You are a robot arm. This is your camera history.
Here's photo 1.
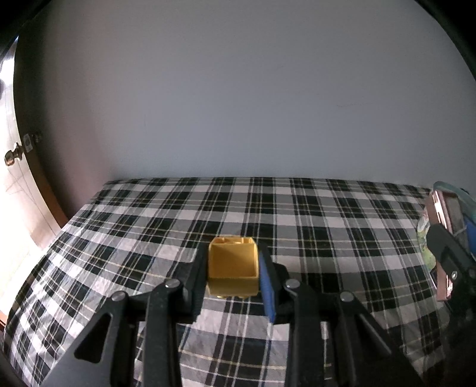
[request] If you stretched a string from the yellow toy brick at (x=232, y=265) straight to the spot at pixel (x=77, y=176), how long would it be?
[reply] Roughly 59.2 cm.
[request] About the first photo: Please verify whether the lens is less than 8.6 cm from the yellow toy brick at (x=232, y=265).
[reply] no
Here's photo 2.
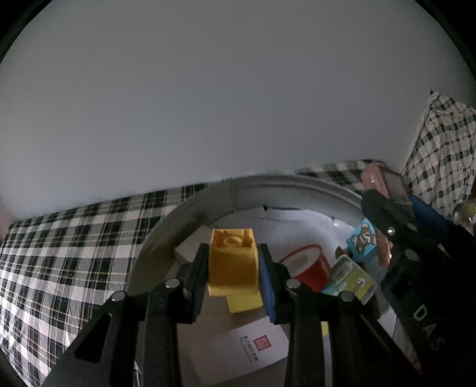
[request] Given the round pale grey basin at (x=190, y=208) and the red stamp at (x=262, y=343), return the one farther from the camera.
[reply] My answer is the round pale grey basin.
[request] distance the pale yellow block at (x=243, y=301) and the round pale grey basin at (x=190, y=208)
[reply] Estimated: 10.7 cm.
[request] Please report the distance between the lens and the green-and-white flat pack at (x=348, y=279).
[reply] The depth is 13.0 cm.
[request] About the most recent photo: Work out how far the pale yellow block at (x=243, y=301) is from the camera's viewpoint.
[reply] Somewhere near 13.5 cm.
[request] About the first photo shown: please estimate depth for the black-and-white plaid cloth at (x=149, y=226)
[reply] 24.3 cm or so.
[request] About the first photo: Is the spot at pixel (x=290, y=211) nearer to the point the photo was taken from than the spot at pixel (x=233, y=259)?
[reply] no
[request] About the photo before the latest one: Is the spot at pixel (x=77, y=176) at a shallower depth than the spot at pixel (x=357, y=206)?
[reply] no
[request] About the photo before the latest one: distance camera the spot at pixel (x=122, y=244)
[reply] 21.4 cm from the camera.
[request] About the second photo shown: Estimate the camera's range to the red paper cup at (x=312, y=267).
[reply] Maybe 12.9 cm.
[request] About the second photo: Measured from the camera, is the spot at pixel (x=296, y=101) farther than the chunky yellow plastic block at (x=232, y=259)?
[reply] yes
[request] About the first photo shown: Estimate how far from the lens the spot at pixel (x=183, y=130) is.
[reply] It's roughly 30.5 cm from the lens.
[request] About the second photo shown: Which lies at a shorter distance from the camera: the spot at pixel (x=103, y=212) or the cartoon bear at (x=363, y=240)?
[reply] The nearer one is the cartoon bear at (x=363, y=240).
